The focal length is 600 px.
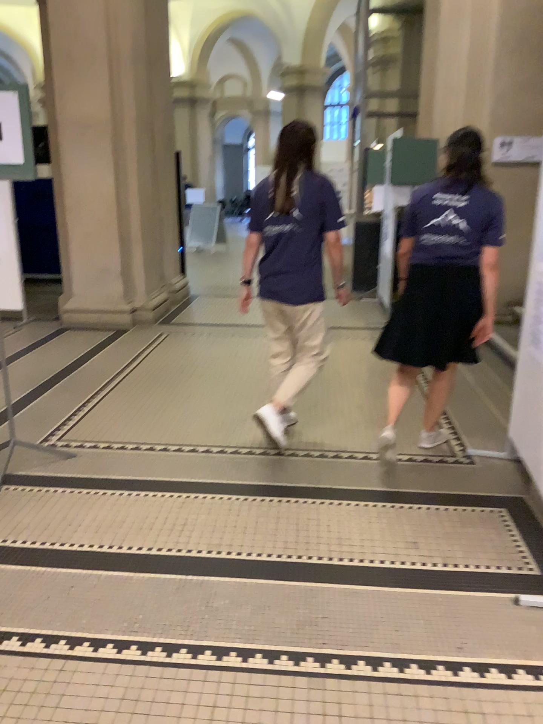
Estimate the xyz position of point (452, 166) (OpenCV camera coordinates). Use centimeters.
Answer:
(85, -87, 279)

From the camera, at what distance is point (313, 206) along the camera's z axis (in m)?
2.97

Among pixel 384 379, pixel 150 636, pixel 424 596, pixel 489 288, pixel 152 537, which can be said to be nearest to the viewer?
pixel 150 636

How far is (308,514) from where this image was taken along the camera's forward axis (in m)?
2.63

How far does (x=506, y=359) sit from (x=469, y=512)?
90.0 inches

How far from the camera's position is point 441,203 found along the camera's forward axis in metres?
2.82

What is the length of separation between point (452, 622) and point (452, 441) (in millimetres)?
1452

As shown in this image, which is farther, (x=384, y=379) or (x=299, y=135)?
(x=384, y=379)

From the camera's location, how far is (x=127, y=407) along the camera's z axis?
379cm

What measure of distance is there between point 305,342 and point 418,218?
882 mm

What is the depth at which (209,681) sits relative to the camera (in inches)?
68.0

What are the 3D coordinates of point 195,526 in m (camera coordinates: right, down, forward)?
(-0.32, 0.72, 2.53)

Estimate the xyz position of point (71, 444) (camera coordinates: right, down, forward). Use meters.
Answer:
(-1.09, 0.49, 3.28)

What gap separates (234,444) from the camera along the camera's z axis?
130 inches

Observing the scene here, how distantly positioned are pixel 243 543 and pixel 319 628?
547 mm

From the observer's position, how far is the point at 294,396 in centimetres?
398

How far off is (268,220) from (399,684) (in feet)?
7.17

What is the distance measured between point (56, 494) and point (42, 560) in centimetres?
53

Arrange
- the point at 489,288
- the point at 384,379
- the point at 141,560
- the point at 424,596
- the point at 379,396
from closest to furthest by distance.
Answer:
the point at 424,596 → the point at 141,560 → the point at 489,288 → the point at 379,396 → the point at 384,379

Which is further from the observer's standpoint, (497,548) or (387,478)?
(387,478)

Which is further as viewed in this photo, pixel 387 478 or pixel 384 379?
pixel 384 379

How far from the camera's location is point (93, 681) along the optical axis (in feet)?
5.66

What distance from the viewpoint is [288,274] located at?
3.10m
